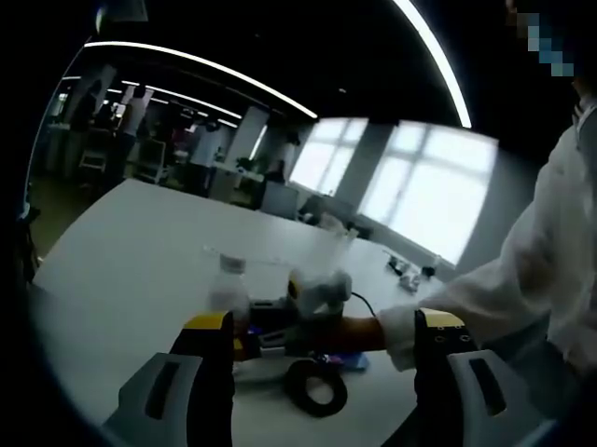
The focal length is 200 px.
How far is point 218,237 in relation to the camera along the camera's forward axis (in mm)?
611

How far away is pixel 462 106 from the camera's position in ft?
4.845

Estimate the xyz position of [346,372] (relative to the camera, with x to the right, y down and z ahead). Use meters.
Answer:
(0.053, 0.272, 0.303)

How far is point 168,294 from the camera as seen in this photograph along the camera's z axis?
28.1 cm

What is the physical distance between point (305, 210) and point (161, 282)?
2819 mm

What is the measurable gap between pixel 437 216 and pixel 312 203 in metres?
1.864

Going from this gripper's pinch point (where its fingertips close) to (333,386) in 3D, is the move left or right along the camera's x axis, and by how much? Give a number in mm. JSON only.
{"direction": "right", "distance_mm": 27}

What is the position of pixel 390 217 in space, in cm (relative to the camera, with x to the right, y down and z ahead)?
(102.9, -17.9, 272.5)

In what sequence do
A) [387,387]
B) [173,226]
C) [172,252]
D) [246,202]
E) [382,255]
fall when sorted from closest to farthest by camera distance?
1. [387,387]
2. [172,252]
3. [173,226]
4. [382,255]
5. [246,202]

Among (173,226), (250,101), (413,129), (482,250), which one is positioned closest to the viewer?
(173,226)

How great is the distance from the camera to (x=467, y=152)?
193.8cm

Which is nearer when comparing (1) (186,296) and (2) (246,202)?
(1) (186,296)

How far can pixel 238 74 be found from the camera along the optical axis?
2903 millimetres

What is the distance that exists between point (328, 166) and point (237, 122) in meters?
3.083

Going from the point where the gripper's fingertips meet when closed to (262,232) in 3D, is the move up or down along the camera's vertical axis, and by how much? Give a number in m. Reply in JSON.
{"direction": "up", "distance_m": 0.039}

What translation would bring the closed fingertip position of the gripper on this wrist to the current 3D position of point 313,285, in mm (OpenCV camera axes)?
(-3, 17, 111)

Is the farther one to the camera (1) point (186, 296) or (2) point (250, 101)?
(2) point (250, 101)

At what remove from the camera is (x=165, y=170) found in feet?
6.336

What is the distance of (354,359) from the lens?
0.320 metres

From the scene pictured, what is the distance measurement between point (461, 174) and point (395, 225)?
1199 millimetres

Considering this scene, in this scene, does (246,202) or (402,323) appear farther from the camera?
(246,202)

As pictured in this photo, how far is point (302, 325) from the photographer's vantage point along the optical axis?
236 millimetres

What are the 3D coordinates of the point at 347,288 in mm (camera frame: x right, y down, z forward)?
(35, 72, 236)

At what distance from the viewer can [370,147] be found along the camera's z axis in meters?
3.164

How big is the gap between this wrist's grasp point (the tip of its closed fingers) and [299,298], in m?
0.119

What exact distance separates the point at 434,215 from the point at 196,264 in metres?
2.573

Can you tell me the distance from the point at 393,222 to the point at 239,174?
2.497 metres
